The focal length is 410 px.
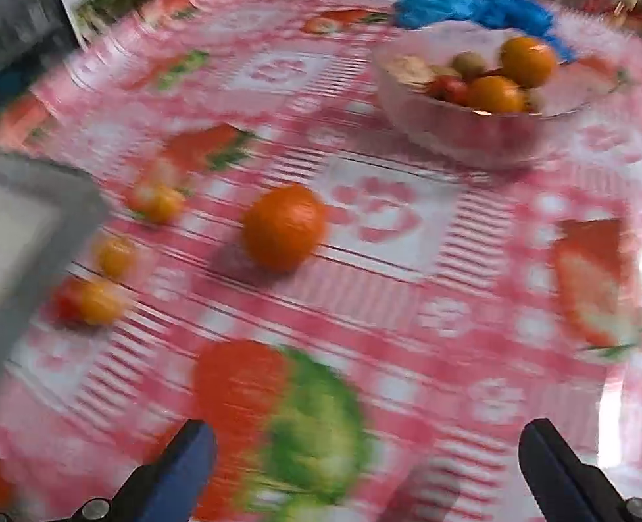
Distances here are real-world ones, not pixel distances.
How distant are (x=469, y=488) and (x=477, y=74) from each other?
0.232 meters

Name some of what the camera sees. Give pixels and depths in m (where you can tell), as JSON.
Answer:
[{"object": "larger orange", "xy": [285, 235], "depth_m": 0.160}, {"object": "glass bowl", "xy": [469, 124]}]

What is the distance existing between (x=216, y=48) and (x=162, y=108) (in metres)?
0.110

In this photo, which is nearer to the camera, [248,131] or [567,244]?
[567,244]

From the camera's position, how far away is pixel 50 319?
187mm

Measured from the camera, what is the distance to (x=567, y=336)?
14.3 centimetres

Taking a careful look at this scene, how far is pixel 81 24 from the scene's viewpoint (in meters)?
1.197

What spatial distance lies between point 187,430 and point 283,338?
66mm

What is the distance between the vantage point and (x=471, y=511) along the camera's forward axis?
0.365 feet

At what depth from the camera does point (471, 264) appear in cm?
17.1

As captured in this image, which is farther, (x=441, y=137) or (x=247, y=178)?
(x=247, y=178)

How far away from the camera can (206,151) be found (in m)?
0.247

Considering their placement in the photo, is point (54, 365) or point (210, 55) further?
point (210, 55)

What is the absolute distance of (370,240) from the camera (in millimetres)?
186

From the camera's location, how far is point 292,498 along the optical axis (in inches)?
4.86

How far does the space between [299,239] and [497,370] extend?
3.66 inches

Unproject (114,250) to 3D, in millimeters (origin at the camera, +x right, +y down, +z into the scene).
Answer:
(-102, -8, 182)

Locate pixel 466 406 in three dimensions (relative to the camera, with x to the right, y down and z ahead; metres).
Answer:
(0.053, 0.053, 0.134)
